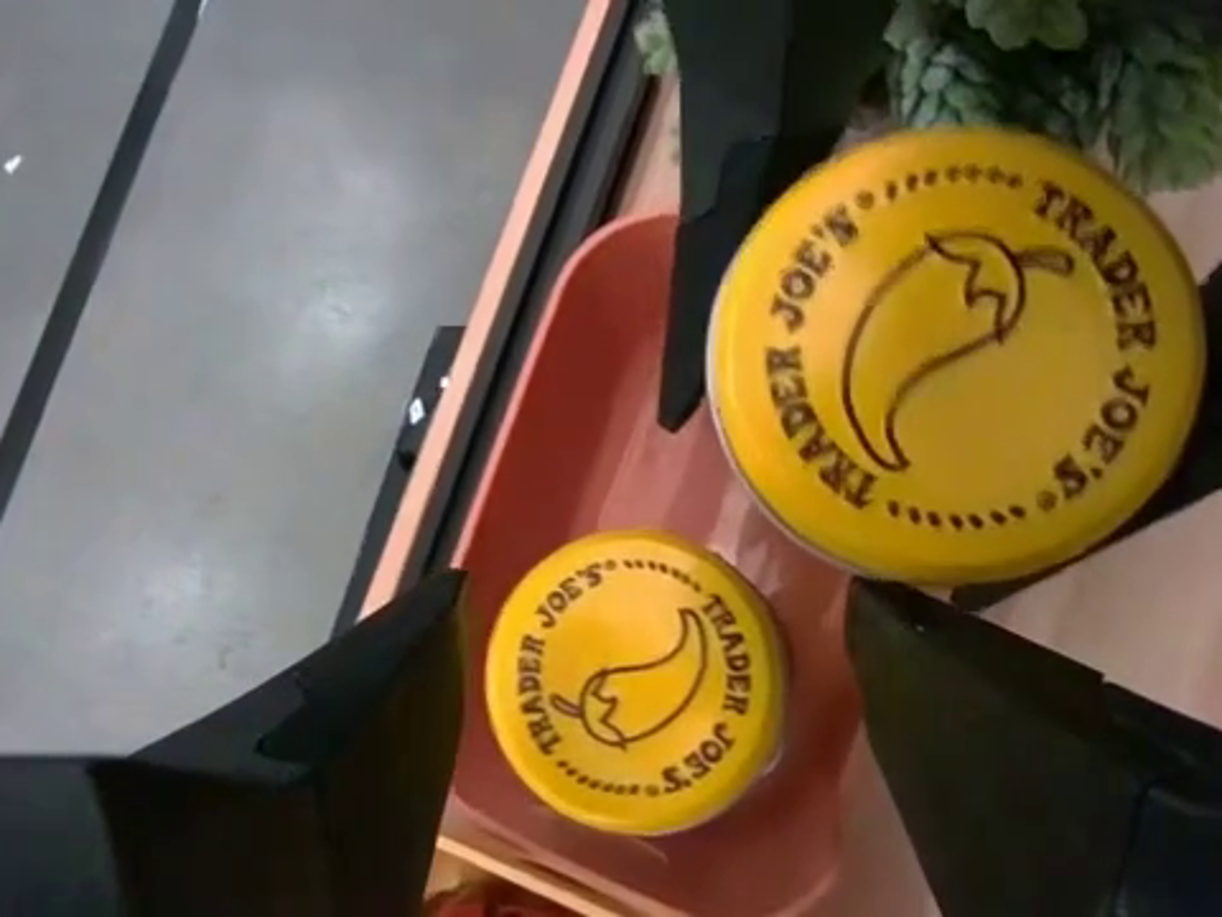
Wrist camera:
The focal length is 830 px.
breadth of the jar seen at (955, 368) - 2.0 inches
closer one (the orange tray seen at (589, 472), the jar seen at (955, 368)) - the jar
